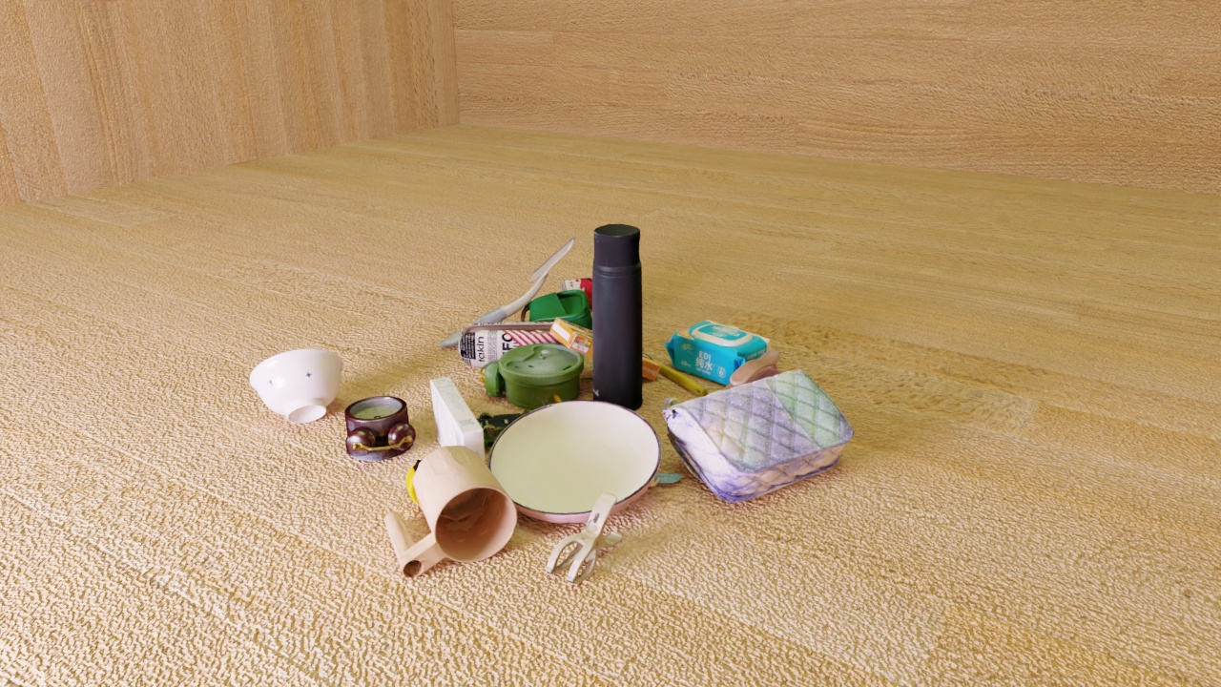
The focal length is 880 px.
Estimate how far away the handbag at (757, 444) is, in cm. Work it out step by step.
Opposite edges: (681, 458), (843, 415)
True size ~ 19.5 cm
Size in the image = sqrt((843 - 681)**2 + (458 - 415)**2) = 168 px
Distance = focal length * true size / size in the image = 880 * 19.5 / 168 = 102.1 cm
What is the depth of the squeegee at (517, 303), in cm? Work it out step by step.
Opposite edges: (441, 347), (574, 240)
True size ~ 27.7 cm
Size in the image = sqrt((574 - 441)**2 + (347 - 240)**2) = 171 px
Distance = focal length * true size / size in the image = 880 * 27.7 / 171 = 142.5 cm
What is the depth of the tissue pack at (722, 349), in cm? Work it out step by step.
Opposite edges: (665, 344), (768, 348)
True size ~ 15.1 cm
Size in the image = sqrt((768 - 665)**2 + (348 - 344)**2) = 103 px
Distance = focal length * true size / size in the image = 880 * 15.1 / 103 = 129.0 cm
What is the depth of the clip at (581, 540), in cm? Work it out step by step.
Opposite edges: (615, 497), (547, 572)
True size ~ 9.9 cm
Size in the image = sqrt((615 - 547)**2 + (572 - 497)**2) = 101 px
Distance = focal length * true size / size in the image = 880 * 9.9 / 101 = 86.3 cm
